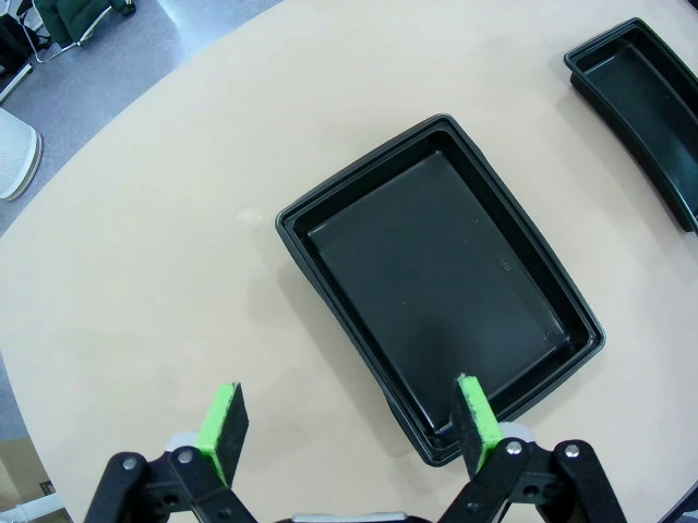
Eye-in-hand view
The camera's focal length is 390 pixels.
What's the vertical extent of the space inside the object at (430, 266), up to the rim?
2.8 cm
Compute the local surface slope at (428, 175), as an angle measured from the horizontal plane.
2°
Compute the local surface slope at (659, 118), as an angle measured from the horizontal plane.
0°
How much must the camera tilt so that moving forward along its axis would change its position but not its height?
78°
